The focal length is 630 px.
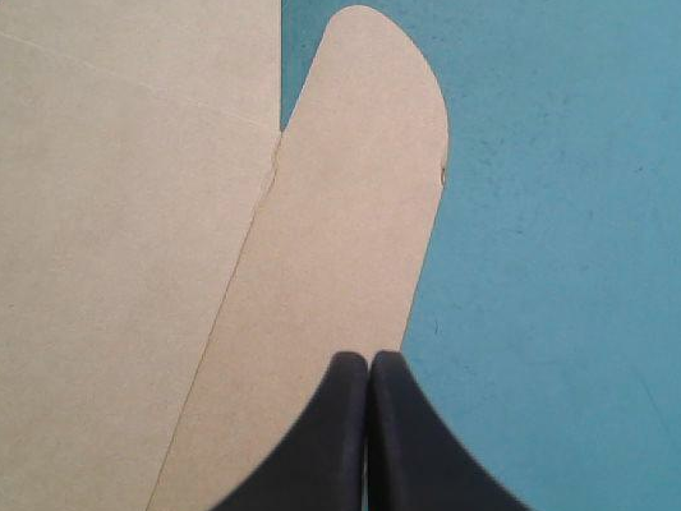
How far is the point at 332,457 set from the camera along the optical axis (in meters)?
0.083

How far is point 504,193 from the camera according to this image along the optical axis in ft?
1.195

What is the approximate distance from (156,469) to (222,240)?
0.121 metres

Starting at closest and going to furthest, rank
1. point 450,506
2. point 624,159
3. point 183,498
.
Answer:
1. point 450,506
2. point 183,498
3. point 624,159

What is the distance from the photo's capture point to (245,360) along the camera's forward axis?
338 millimetres

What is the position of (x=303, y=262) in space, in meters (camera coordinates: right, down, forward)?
(-0.021, 0.004, 0.354)

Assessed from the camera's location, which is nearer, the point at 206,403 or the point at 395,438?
the point at 395,438

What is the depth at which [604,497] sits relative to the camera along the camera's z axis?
12.83 inches

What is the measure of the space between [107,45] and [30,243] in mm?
127

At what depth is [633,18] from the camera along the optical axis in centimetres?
39.2

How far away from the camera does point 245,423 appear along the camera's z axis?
12.97 inches

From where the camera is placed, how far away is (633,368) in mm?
341

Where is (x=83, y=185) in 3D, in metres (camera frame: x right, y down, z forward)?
(-0.143, -0.039, 0.357)

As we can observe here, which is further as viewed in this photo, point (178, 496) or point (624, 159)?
point (624, 159)

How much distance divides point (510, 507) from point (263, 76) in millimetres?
343

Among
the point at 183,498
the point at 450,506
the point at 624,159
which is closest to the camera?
the point at 450,506

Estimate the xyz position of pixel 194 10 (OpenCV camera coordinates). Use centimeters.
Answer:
(-9.0, -15.1, 38.9)

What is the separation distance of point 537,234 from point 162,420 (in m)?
0.225

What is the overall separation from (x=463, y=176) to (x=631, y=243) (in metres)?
0.103

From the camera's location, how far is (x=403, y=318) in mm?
347

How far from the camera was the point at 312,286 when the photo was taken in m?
0.351

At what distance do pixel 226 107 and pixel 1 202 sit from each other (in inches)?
5.22

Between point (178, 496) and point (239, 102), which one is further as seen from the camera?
point (239, 102)
